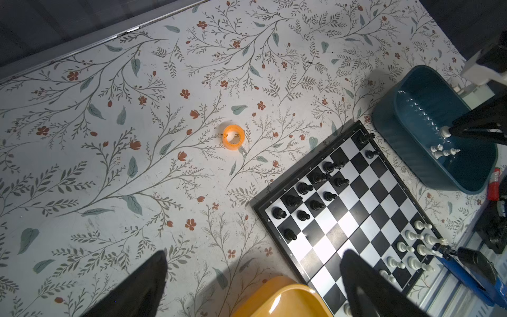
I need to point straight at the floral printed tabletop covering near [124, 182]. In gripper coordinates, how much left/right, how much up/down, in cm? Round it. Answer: left 20 cm, then down 7 cm
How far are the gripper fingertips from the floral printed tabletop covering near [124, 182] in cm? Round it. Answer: 27 cm
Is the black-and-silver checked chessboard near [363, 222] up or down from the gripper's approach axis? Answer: down
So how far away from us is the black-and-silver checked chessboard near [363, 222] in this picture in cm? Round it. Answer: 33 cm
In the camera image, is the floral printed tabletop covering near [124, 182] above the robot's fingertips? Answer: yes
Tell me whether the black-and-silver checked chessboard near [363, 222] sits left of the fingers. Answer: no
